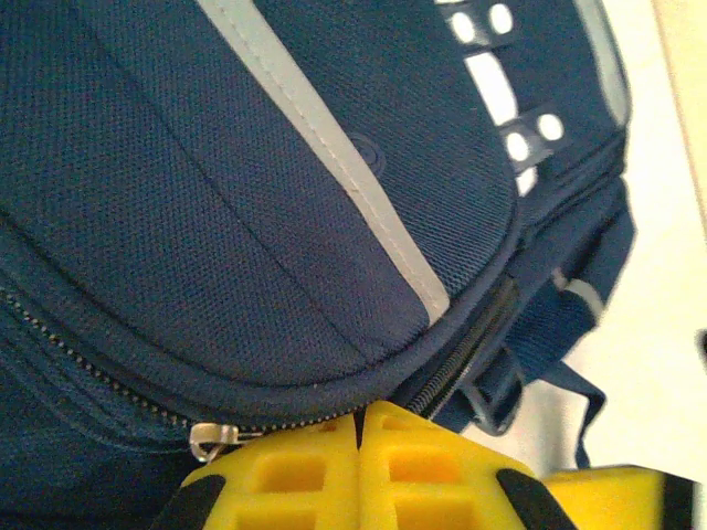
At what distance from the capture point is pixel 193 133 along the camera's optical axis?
0.075m

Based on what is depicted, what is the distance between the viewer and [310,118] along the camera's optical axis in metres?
0.092

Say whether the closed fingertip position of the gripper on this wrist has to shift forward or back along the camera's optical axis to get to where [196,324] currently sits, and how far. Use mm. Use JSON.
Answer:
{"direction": "back", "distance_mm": 23}

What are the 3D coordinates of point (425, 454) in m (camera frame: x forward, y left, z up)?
(0.071, -0.012, -0.031)

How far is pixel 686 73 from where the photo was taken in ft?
1.569

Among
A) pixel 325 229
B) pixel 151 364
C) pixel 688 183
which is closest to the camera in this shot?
pixel 151 364

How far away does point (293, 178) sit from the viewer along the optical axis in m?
0.085

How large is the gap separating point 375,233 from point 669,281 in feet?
1.407

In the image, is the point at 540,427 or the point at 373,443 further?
the point at 540,427

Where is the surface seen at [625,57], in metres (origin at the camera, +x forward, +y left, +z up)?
(0.410, -0.260, 0.197)

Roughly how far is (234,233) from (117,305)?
0.072 feet

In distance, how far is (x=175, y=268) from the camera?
7.1 centimetres

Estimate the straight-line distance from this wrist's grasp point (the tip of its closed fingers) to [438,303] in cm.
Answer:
3.2

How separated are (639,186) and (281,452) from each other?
435 mm

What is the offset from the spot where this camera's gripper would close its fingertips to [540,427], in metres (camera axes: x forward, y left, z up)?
(0.191, -0.121, -0.073)

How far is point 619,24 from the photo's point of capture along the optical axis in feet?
1.343

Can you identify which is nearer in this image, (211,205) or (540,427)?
(211,205)

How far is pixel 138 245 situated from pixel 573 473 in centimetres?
21.4

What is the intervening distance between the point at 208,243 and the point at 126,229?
0.041 ft

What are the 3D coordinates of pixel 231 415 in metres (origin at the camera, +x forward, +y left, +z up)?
(0.070, 0.020, -0.025)

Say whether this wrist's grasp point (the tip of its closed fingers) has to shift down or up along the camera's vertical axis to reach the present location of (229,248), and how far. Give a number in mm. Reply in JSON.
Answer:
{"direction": "up", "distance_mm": 38}

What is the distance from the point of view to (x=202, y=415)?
0.225 ft

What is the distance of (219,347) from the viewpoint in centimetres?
7.1

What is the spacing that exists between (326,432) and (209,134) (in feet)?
0.187

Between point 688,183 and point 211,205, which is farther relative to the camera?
point 688,183

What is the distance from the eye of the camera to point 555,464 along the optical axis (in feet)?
0.942

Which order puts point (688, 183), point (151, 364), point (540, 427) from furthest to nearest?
point (688, 183), point (540, 427), point (151, 364)
